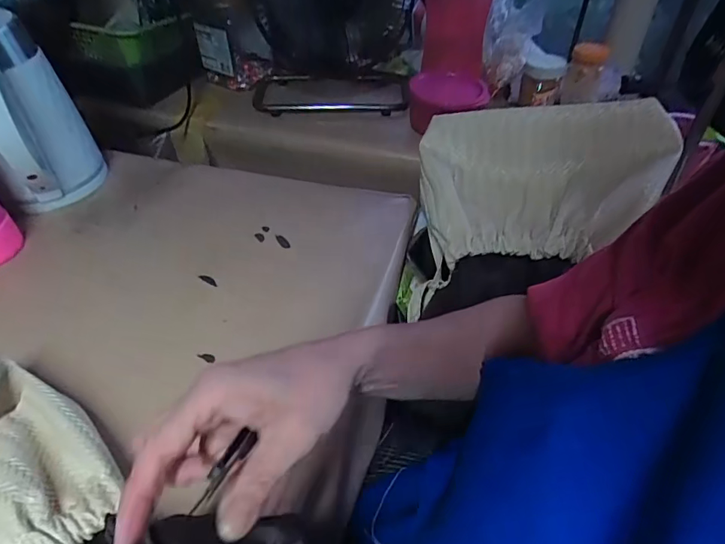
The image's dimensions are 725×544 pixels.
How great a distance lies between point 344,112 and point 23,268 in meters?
0.56

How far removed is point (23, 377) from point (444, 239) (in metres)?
0.44

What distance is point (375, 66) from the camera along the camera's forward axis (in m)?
0.95

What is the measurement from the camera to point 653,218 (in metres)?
0.25

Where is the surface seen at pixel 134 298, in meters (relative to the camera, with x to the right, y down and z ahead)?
(-0.267, 0.031, 0.554)

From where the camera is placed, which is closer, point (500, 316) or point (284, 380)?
point (284, 380)

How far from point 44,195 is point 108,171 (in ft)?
0.36

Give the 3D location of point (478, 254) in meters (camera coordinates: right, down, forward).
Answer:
(0.132, -0.020, 0.541)

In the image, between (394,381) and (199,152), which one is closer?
(394,381)

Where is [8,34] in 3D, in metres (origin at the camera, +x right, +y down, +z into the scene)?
(-0.412, -0.276, 0.549)

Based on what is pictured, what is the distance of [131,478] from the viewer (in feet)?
0.74

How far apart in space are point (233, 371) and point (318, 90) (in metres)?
0.81

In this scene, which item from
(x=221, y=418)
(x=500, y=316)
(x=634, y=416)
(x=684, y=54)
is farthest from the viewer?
(x=684, y=54)

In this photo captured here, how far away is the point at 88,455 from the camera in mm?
341

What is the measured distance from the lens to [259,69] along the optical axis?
0.97m

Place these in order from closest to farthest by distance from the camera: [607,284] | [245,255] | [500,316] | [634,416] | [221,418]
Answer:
[634,416] → [221,418] → [607,284] → [500,316] → [245,255]

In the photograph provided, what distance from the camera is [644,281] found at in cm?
25.6

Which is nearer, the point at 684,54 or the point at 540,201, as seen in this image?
the point at 540,201

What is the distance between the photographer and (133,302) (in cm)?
55.2

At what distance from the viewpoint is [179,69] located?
34.67 inches

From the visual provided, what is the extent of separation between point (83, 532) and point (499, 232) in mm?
474

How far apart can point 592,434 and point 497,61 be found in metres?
0.90

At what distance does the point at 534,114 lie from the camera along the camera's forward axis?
0.60 metres
